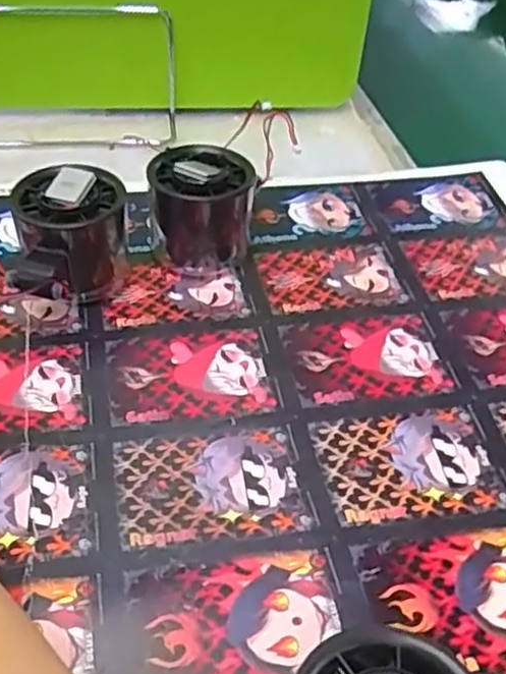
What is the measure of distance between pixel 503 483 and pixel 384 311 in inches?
4.57

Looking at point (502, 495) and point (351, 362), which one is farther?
point (351, 362)

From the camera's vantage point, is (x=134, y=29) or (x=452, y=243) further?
(x=134, y=29)

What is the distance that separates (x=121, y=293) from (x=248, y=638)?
0.667ft

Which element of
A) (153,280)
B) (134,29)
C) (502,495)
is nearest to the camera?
(502,495)

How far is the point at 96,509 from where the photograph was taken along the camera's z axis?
280 millimetres

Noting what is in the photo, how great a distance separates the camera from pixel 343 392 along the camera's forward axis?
0.341 m

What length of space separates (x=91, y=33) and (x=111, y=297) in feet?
0.811

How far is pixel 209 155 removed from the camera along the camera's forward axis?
393mm

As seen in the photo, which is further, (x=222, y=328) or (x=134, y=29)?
(x=134, y=29)

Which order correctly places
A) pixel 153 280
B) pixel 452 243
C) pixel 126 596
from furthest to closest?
pixel 452 243 → pixel 153 280 → pixel 126 596

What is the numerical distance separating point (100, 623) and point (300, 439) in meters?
0.123

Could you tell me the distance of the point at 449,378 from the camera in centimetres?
35.3

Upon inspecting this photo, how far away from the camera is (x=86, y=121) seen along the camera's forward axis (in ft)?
1.741

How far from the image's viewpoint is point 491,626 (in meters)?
0.260

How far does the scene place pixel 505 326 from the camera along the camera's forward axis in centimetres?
38.3

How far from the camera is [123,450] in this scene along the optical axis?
0.304 meters

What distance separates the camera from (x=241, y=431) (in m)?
0.319

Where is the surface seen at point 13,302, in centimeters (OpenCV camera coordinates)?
(-13.0, -1.8, 36.9)

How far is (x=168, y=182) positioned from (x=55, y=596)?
0.219m

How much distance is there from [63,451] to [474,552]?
0.181m

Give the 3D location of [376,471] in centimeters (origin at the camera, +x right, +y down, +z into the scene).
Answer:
(5.5, 6.2, 30.9)

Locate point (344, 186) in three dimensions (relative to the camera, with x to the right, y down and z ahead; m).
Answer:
(0.061, -0.100, 0.477)
